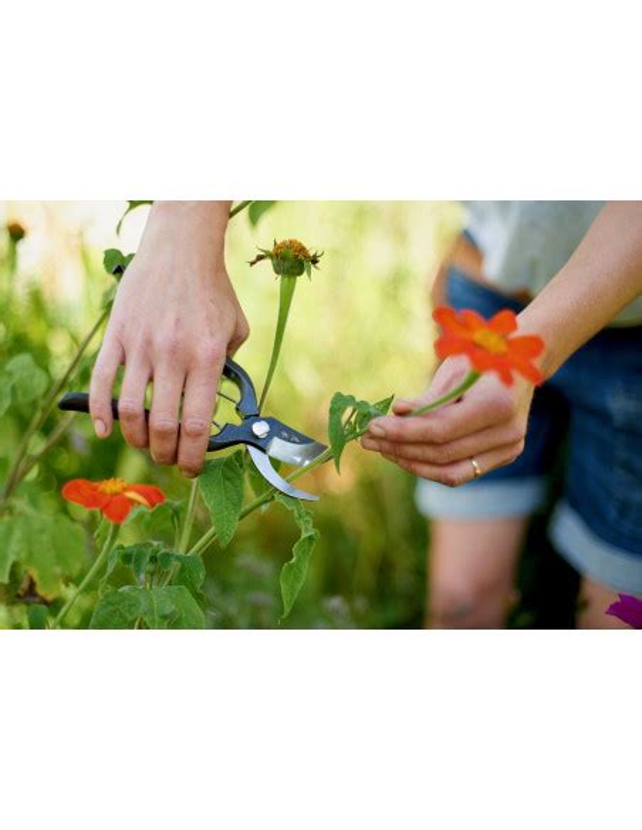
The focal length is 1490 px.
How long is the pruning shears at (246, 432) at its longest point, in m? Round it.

approx. 0.19 meters

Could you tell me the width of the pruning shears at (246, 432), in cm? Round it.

approx. 5 centimeters

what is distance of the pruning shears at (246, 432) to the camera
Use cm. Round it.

approx. 113 centimeters

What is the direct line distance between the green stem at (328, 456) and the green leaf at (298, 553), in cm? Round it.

approx. 7 centimeters

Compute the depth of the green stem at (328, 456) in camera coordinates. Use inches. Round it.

approx. 43 inches

